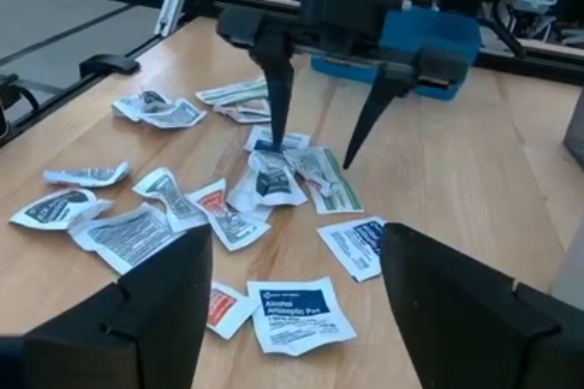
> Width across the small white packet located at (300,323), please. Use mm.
49
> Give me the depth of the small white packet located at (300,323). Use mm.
242
